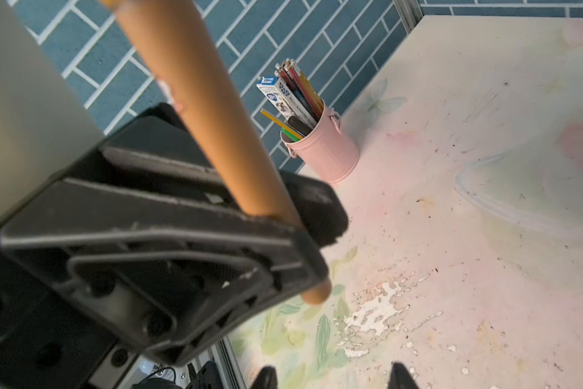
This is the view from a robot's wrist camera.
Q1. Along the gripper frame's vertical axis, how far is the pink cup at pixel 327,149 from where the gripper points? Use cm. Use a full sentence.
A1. The up/down offset of the pink cup at pixel 327,149 from the tool axis, in the gripper frame, is 8 cm down.

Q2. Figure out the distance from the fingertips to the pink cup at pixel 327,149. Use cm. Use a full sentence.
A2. The pink cup at pixel 327,149 is located 44 cm from the end effector's fingertips.

